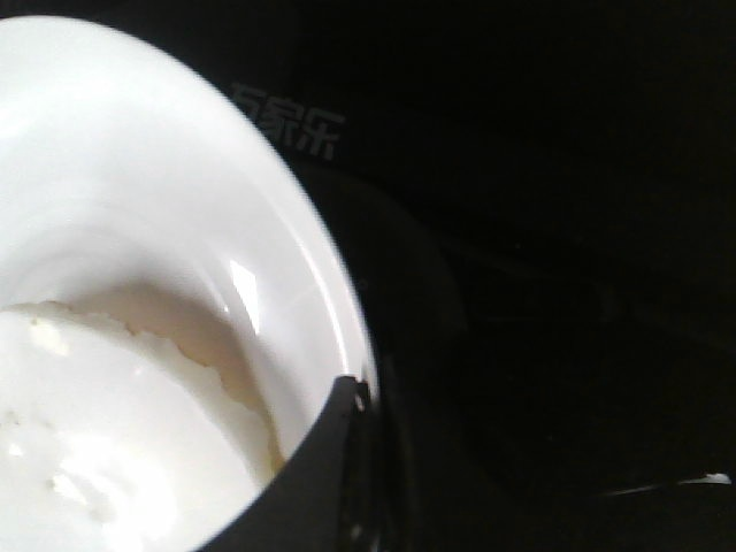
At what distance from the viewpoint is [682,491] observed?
151mm

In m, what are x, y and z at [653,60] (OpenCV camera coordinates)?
(0.082, -0.057, 0.161)

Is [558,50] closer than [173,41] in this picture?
Yes

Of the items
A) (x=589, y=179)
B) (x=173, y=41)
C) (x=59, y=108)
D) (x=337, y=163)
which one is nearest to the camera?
(x=59, y=108)

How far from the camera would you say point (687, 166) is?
0.157 m

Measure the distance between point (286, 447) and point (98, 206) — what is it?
0.081 metres

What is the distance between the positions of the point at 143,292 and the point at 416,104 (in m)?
0.099

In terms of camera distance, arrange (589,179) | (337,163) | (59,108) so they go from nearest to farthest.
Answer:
(59,108) → (589,179) → (337,163)

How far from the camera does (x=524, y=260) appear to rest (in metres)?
0.167

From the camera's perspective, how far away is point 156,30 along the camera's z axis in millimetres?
213

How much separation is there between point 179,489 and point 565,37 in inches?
6.41

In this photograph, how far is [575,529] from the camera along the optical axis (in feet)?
0.500

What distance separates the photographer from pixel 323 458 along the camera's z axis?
0.082m

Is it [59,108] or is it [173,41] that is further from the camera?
[173,41]

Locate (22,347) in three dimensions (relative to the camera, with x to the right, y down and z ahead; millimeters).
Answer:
(-91, 23, 153)

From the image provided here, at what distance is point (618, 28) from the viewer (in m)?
0.165

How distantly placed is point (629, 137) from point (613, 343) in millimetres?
58

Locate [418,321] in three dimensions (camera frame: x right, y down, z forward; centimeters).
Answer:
(1.6, 1.8, 17.2)

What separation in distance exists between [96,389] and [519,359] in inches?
4.57

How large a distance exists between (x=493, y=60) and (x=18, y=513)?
18.3 centimetres

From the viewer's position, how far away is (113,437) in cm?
14.6

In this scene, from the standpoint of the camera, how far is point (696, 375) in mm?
151

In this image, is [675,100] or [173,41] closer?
[675,100]
